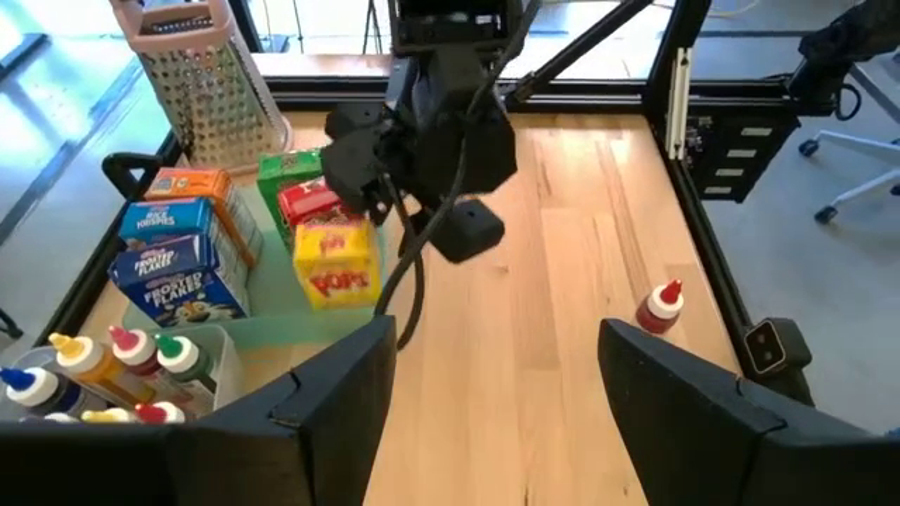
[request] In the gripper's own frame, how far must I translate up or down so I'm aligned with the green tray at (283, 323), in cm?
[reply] Down by 16.0 cm
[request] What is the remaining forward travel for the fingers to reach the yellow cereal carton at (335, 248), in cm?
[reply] 29.0 cm
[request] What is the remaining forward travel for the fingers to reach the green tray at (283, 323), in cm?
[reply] 30.3 cm
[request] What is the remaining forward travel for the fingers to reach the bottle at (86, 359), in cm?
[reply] 22.5 cm
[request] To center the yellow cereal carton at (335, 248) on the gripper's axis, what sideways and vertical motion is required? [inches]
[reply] Left by 4.6 in and down by 3.0 in
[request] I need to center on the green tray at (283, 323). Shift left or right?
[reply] Left
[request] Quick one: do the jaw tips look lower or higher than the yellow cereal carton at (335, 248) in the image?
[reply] Lower
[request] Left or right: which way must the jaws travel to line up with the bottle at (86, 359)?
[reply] Left
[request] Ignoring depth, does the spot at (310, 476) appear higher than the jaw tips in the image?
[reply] No
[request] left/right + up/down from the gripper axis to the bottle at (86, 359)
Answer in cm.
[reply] Left by 31.7 cm and down by 15.2 cm
